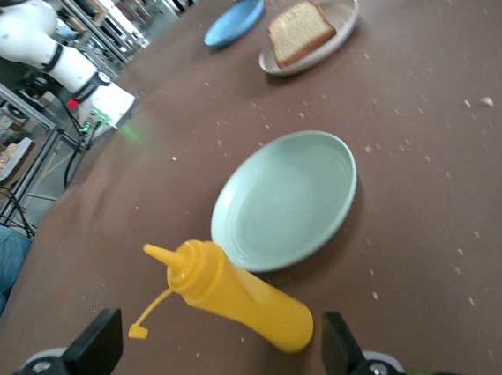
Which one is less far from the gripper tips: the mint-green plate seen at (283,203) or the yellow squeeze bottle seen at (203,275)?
the yellow squeeze bottle
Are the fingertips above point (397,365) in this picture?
yes
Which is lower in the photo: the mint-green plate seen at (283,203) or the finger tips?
the finger tips
